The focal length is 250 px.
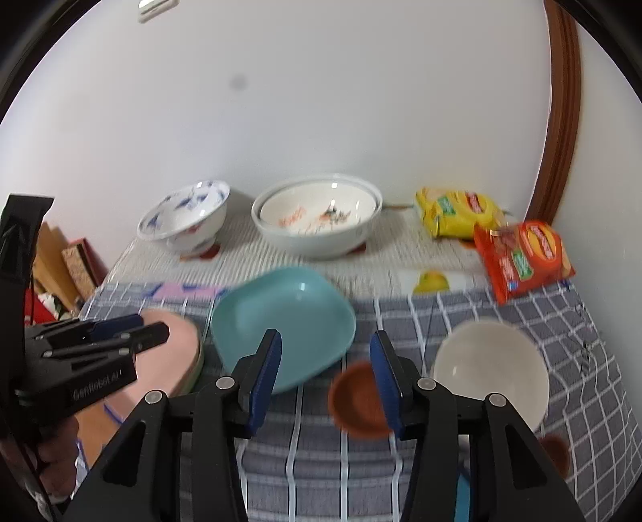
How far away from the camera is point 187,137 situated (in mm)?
372

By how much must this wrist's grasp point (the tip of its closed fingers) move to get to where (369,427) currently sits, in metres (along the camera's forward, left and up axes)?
(0.051, -0.036, -0.095)

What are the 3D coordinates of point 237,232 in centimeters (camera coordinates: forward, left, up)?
(43.7, 16.6, 7.7)

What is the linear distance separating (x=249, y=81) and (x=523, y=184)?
62.5 cm

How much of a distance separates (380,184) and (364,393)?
1.248 ft

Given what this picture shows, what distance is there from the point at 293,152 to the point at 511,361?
45.3 centimetres

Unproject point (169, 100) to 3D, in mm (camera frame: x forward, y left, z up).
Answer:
(314, 300, 333)

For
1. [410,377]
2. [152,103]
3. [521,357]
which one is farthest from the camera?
[152,103]

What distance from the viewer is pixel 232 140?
1.274ft

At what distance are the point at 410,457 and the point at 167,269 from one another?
1.447ft

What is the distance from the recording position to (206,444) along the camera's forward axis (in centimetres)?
4.8

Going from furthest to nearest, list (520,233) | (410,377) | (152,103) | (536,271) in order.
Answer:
(152,103), (520,233), (536,271), (410,377)

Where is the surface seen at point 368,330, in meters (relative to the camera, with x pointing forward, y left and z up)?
(0.267, -0.047, -0.063)

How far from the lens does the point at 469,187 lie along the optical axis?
0.444 m

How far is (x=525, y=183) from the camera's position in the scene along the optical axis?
0.420 meters

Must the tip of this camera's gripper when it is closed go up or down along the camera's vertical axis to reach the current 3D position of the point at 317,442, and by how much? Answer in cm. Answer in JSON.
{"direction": "down", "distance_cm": 11.1}

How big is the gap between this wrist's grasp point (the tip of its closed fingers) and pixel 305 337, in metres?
0.143

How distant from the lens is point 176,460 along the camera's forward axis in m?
0.048

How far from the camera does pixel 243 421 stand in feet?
0.204

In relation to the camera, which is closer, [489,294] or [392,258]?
[489,294]

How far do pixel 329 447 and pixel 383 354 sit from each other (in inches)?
5.78

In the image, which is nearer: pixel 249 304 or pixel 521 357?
pixel 521 357

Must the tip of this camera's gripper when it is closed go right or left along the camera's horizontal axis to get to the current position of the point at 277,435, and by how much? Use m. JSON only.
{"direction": "left", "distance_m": 0.045}

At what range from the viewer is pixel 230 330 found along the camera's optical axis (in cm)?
26.7

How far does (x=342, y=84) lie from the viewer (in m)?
0.328

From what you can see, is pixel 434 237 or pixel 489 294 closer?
pixel 489 294

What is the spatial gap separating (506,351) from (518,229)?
7.99 inches
